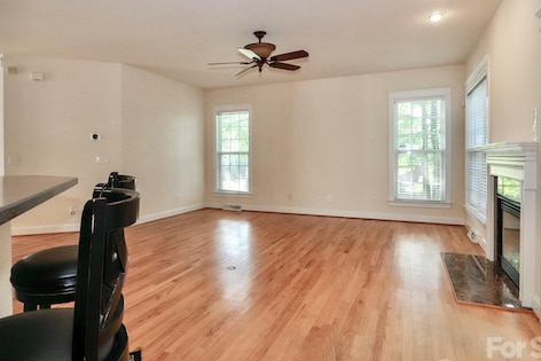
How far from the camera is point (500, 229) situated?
3.78 meters

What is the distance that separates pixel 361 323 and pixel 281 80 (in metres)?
5.16

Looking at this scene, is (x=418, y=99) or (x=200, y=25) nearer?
(x=200, y=25)

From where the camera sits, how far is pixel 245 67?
5.51 meters

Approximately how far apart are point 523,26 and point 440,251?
2540mm

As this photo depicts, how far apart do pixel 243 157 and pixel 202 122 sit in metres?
1.22

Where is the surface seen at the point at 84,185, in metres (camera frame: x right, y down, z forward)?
(-2.86, 0.07, 5.02)

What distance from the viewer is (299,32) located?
158 inches

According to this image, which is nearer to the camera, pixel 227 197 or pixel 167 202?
pixel 167 202

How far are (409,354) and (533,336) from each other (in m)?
0.91

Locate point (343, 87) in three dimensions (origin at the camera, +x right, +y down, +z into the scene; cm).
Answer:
(133, -173, 643)

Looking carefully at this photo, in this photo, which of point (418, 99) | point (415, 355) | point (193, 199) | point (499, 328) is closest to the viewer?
point (415, 355)

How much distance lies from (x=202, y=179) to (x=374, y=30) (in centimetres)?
468

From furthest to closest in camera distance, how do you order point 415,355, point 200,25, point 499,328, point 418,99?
point 418,99 → point 200,25 → point 499,328 → point 415,355

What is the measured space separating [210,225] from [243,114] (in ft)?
8.81

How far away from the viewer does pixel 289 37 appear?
4.15 metres

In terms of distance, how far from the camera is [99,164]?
512 cm

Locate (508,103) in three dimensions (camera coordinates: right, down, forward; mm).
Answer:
(2142, -708, 3300)

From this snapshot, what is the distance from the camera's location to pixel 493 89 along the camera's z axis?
150 inches

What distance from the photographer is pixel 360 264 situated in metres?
3.78

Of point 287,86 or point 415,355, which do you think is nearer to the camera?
point 415,355

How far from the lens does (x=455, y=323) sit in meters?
2.52

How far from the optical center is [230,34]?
4.01 metres
